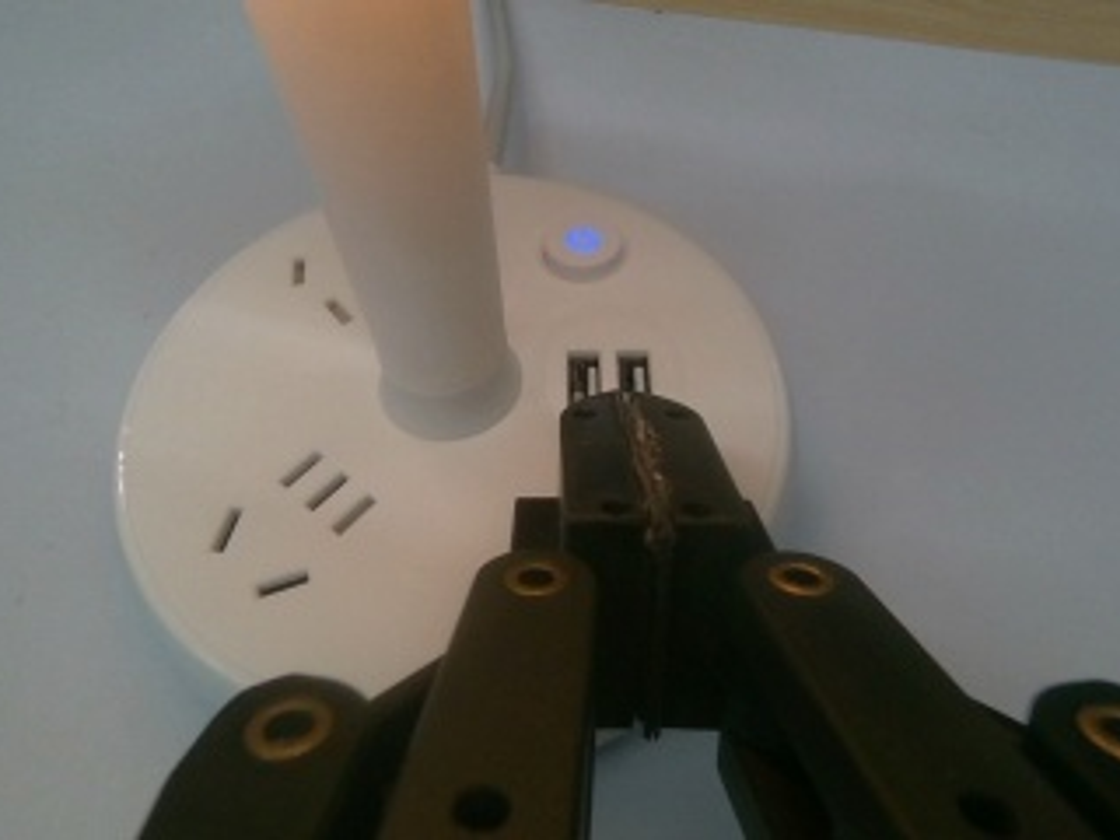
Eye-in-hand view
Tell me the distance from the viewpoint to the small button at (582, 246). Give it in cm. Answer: 14.7 centimetres
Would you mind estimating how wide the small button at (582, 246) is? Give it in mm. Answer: 16 millimetres
